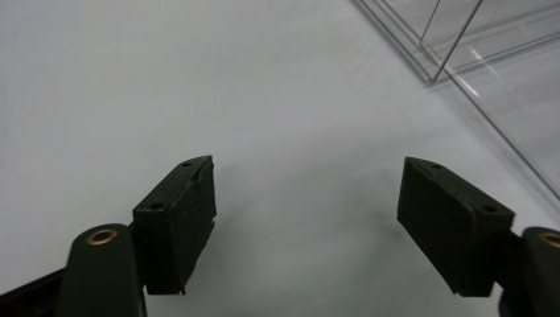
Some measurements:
Determine whether the box at x=477, y=54 is located at a distance greater than 100mm from the camera.
=> yes
Depth check: which is nearer the camera, pixel x=144, y=23 or pixel x=251, y=252?
=> pixel x=251, y=252
Which is farther out, pixel x=164, y=222 or pixel x=354, y=66?
=> pixel x=354, y=66
what is distance of pixel x=141, y=124 to the camera
In millimetres, please.
=> ~140mm
What depth does the camera see pixel x=293, y=73 at, in millimetres?
=> ~153mm
Check whether the distance from the camera to pixel x=188, y=73 is below 210mm.
=> yes
Estimate, in the real 3D scene, the distance from pixel x=188, y=73 to the box at x=477, y=54. In millimetres, please.
=> ~157mm
